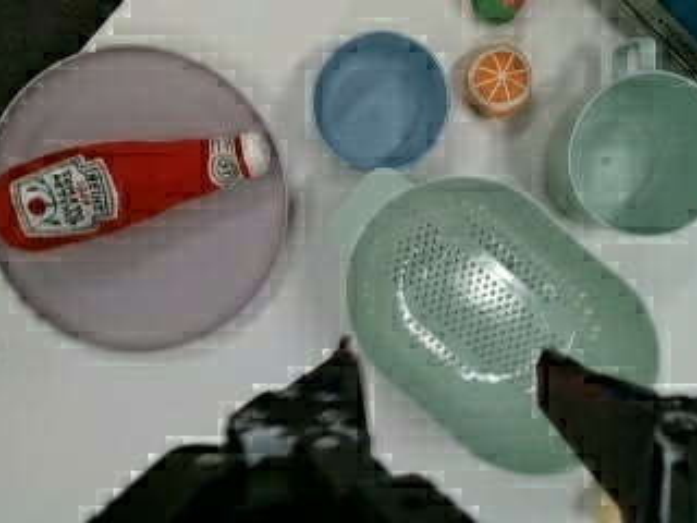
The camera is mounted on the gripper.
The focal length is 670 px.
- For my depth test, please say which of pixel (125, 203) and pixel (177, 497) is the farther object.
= pixel (125, 203)
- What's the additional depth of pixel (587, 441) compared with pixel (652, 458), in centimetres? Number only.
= 3.1
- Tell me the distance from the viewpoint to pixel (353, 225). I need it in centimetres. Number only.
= 55.9
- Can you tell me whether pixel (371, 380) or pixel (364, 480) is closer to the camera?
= pixel (364, 480)
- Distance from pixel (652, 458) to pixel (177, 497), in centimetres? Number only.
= 8.8
